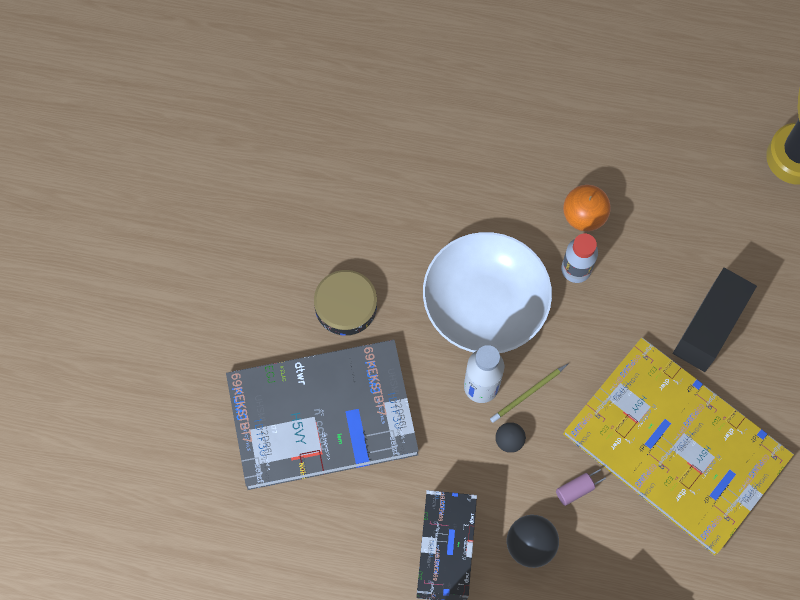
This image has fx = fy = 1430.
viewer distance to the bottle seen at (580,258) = 190 centimetres
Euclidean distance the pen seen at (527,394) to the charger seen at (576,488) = 14 centimetres
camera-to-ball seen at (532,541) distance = 179 centimetres
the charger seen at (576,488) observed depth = 185 centimetres
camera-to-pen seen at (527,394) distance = 191 centimetres
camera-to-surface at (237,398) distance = 189 centimetres
